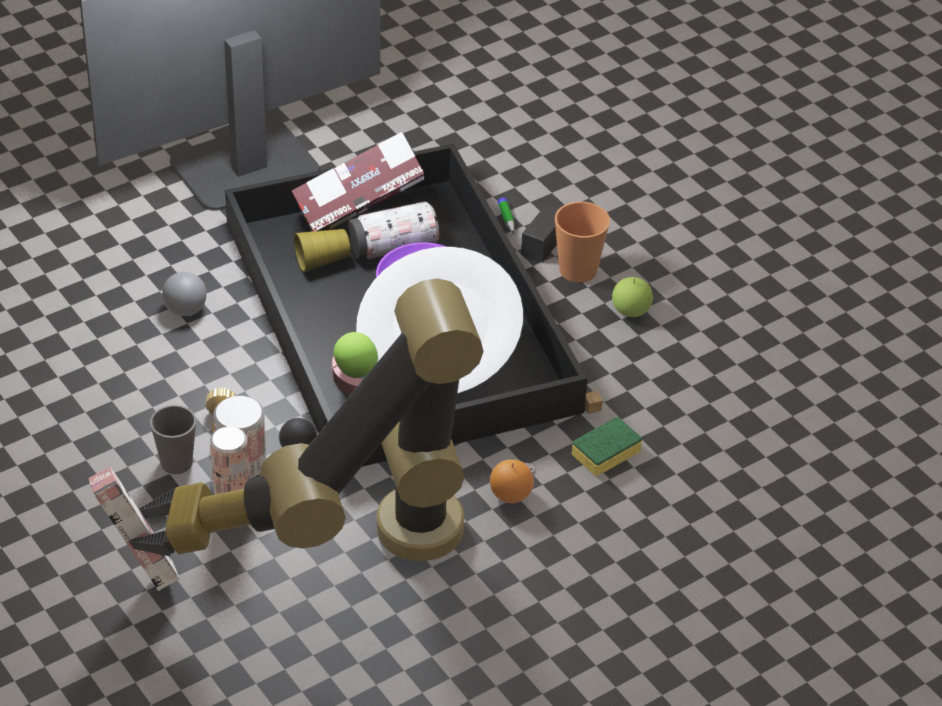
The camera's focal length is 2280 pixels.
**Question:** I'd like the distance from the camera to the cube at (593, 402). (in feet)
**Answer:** The camera is 11 feet from the cube at (593, 402).

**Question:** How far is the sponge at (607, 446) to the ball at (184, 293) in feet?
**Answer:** About 2 feet, straight-line.

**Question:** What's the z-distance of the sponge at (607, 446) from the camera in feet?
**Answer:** It's 11 feet away.

